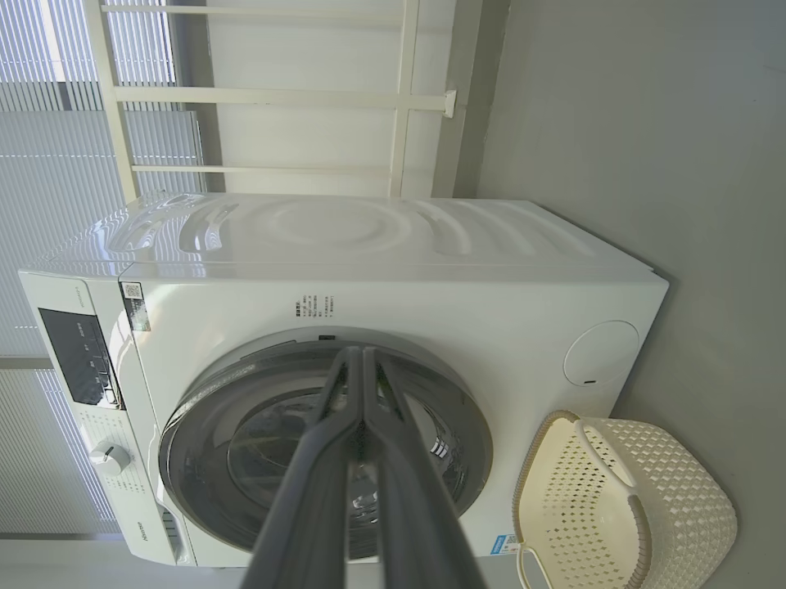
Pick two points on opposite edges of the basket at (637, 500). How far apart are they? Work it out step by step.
Real size ~ 29.3 cm
Opposite edges: (514, 500), (728, 500)
Size in pixels = 728 - 514 = 214 px
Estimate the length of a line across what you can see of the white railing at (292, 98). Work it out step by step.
Real size ~ 93.0 cm
Opposite edges: (103, 101), (456, 96)
Size in pixels = sqrt((456 - 103)**2 + (101 - 96)**2) = 353 px
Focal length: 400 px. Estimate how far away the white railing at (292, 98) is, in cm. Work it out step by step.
Distance from the camera = focal length * real size / size in pixels = 400 * 93.0 / 353 = 105.4 cm
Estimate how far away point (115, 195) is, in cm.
129.1
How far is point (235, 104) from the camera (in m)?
1.11
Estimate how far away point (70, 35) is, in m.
1.10
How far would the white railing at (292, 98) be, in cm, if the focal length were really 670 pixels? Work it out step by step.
Distance from the camera = focal length * real size / size in pixels = 670 * 93.0 / 353 = 176.5 cm
